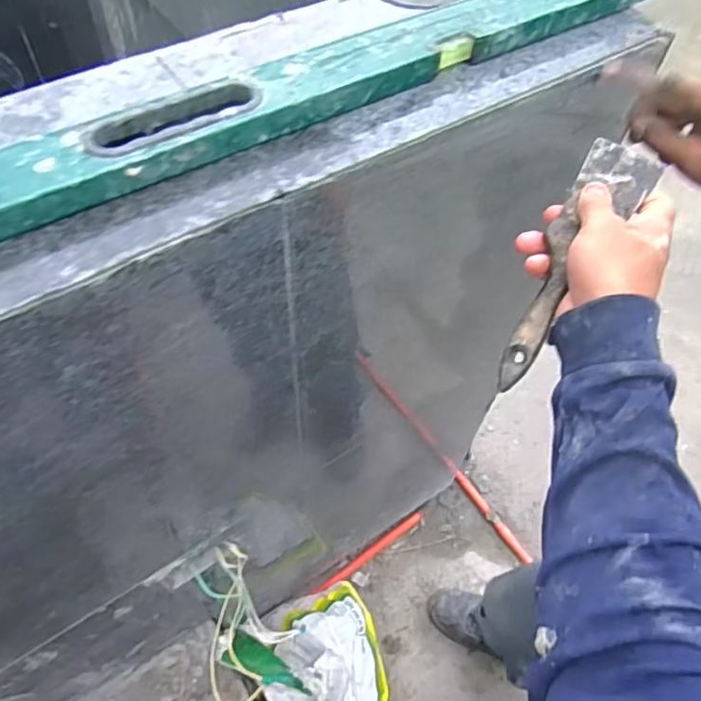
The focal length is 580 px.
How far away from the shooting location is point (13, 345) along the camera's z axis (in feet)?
1.108

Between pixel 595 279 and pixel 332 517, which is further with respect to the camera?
pixel 332 517

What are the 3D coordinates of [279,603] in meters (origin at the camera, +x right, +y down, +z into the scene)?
(-0.148, 0.524, 1.209)

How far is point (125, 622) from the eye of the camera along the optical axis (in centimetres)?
76.7

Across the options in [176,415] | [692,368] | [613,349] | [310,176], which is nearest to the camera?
[613,349]

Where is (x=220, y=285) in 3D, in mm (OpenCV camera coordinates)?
(-93, -46, 409)

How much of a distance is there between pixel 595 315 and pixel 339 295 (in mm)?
222

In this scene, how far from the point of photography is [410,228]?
5.544ft

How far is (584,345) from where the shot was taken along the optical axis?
0.366m

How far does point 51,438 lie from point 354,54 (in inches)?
14.31

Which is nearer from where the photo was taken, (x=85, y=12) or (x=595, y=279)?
(x=595, y=279)

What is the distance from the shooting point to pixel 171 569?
28.59 inches

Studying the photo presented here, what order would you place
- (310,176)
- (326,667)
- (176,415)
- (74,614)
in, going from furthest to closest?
1. (326,667)
2. (74,614)
3. (176,415)
4. (310,176)

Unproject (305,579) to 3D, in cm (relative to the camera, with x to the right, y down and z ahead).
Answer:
(-9.9, 49.6, 126.4)

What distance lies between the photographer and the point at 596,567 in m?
0.324

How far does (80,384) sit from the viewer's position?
39.5 cm

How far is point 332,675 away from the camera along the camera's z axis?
106.7cm

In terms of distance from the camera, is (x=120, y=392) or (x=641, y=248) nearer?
(x=641, y=248)

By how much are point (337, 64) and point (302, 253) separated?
14.2 centimetres

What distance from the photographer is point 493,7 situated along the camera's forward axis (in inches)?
19.13

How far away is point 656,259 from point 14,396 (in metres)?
0.413

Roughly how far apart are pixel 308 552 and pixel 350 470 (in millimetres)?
246

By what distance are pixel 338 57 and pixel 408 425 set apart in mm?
1148
